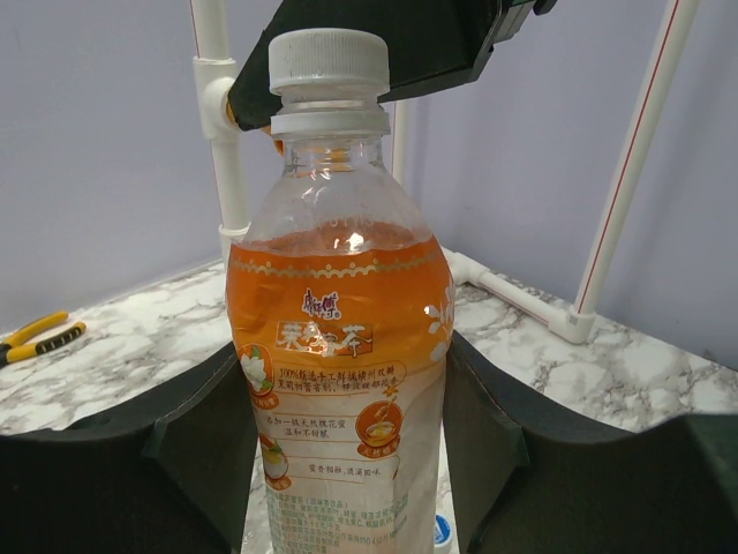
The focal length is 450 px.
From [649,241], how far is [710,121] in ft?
0.543

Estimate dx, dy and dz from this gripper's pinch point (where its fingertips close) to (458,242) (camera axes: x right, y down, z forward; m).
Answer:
(0.168, -0.094, 0.704)

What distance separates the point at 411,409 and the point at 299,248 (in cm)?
4.8

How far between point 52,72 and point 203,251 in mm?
310

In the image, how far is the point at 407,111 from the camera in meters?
0.741

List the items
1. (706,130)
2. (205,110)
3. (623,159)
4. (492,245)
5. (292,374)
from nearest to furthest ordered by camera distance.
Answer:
(292,374)
(205,110)
(623,159)
(706,130)
(492,245)

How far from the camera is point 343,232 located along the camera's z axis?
10.5 cm

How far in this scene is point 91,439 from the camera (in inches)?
2.37

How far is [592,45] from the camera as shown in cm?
59.0

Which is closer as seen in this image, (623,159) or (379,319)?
(379,319)

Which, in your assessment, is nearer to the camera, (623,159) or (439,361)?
(439,361)

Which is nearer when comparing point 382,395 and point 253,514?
point 382,395

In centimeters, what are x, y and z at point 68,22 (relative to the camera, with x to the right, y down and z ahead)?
(-34.1, -29.1, 50.1)

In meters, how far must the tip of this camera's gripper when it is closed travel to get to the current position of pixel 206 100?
0.299

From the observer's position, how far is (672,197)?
59.2cm

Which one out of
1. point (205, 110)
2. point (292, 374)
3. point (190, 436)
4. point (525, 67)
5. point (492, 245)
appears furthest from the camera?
point (492, 245)

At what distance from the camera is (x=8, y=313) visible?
56.4cm

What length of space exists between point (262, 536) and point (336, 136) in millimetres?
356

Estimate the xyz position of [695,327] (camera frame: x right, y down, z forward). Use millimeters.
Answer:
(454, 63, 628)

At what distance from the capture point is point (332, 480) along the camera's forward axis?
0.374ft

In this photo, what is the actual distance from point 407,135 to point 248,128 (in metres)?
0.647

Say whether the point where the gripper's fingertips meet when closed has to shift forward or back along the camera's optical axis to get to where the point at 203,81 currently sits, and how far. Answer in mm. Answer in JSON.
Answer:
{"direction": "forward", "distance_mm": 212}

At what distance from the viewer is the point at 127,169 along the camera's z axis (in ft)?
1.988

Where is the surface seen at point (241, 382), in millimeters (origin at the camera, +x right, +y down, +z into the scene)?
(-33, 25, 114)

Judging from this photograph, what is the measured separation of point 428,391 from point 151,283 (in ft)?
2.186

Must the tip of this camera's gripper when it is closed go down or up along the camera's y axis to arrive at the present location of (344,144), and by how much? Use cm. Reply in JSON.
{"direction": "up", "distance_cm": 5.3}

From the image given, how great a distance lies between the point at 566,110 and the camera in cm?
64.0
